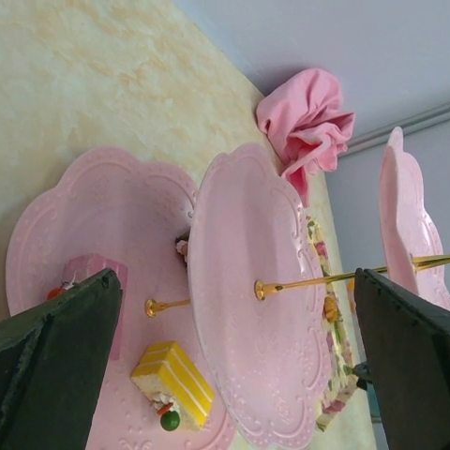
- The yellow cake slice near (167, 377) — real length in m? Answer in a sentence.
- In real life, the yellow cake slice near (167, 377) is about 0.070 m long.
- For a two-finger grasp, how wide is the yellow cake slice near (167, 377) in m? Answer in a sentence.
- From the image, the width of the yellow cake slice near (167, 377) is estimated at 0.038 m.
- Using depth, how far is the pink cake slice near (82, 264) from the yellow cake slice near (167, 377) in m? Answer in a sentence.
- Taking depth into account, the pink cake slice near (82, 264) and the yellow cake slice near (167, 377) are 0.101 m apart.
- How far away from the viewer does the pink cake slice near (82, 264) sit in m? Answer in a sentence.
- Seen from the camera, the pink cake slice near (82, 264) lies at a depth of 0.261 m.
